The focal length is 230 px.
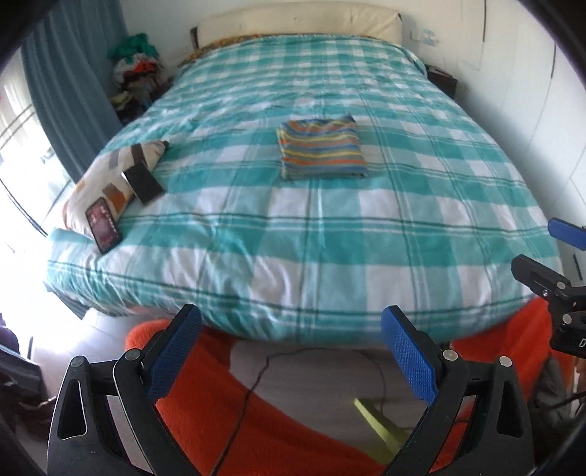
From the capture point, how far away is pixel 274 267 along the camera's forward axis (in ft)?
1.12

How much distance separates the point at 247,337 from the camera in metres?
0.34

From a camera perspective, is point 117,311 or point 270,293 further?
point 117,311

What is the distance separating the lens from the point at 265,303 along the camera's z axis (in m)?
0.31

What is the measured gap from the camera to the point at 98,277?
0.36 meters

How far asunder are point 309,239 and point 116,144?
105.2 cm

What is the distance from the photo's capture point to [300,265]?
34.1cm

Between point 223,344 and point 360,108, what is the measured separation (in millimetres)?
761

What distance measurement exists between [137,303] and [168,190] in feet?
0.96

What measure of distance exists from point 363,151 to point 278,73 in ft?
3.00

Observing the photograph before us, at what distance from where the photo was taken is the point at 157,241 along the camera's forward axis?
396 mm

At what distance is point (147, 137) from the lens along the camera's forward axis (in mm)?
719

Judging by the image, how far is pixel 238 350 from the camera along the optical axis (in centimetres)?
69.3

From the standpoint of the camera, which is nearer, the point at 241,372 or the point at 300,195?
the point at 300,195

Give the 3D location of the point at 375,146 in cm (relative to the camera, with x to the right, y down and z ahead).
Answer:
(21.4, -23.8, 49.6)

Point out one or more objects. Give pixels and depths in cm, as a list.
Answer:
- bed [311,227]: 38.3 cm

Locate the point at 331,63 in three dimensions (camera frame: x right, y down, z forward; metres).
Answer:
(0.250, -1.062, 1.016)

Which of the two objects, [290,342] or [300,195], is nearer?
[290,342]
